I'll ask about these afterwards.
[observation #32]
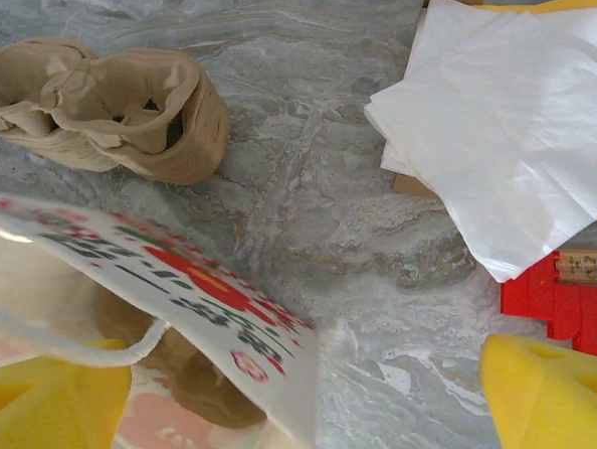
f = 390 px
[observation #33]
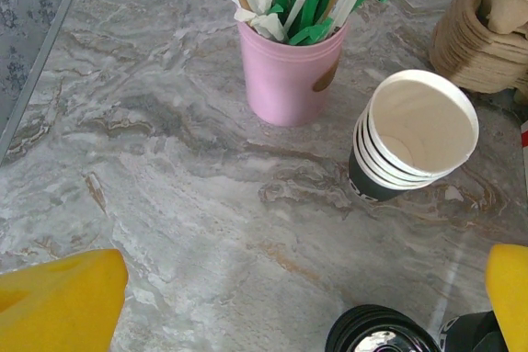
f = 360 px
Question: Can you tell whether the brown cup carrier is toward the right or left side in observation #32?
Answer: Left

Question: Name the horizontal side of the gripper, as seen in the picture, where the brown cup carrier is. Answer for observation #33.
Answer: Right

